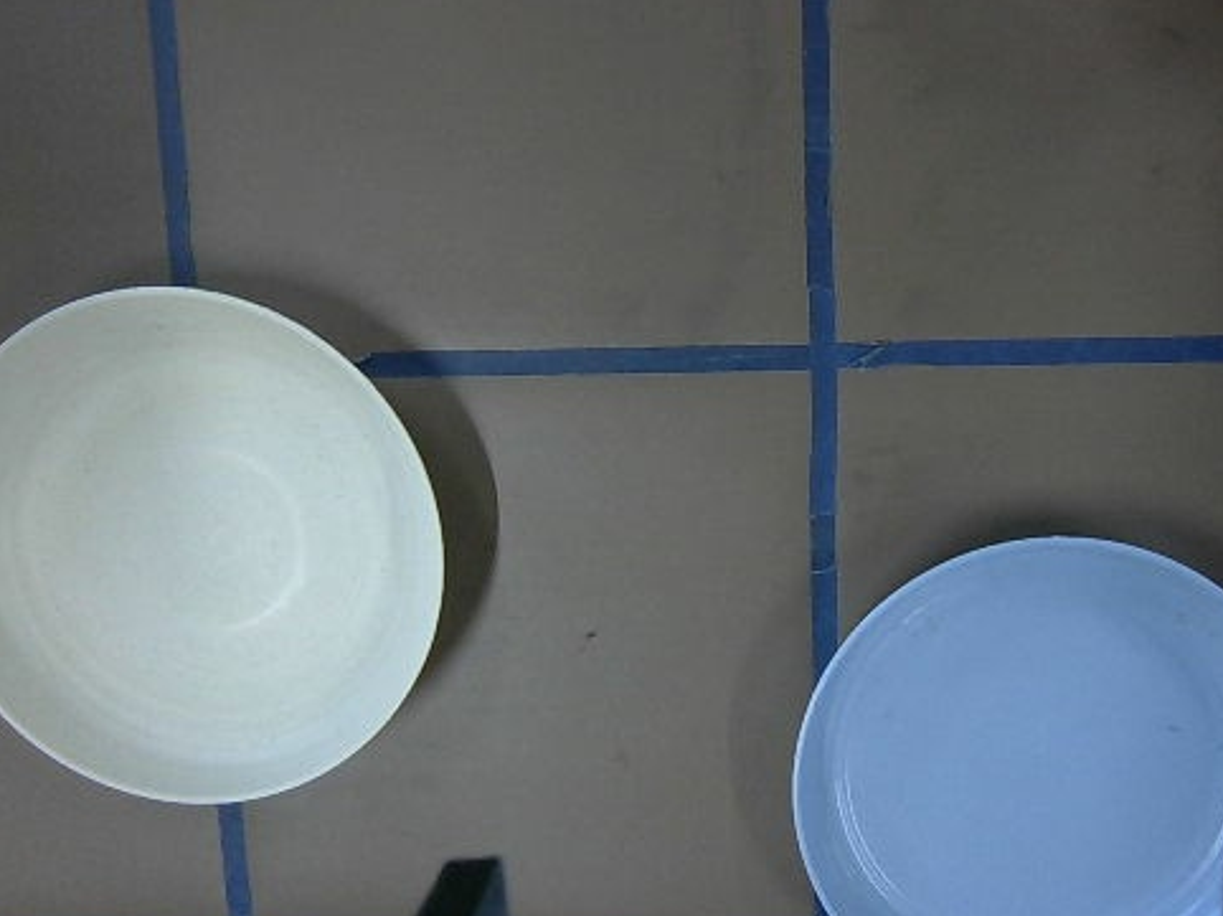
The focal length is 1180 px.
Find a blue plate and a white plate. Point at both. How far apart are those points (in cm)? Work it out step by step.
Blue plate: pixel (1059, 777), depth ≈ 47.5 cm
White plate: pixel (186, 544), depth ≈ 46.9 cm
Difference in the image plane ≈ 36.1 cm
Depth difference = 47.5 - 46.9 = 0.6 cm
Distance = √(difference in the image plane² + depth difference²) = √(36.1² + 0.6²) = 36.1 cm
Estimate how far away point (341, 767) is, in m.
0.49
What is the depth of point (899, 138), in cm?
44.3
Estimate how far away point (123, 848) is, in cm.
49.5
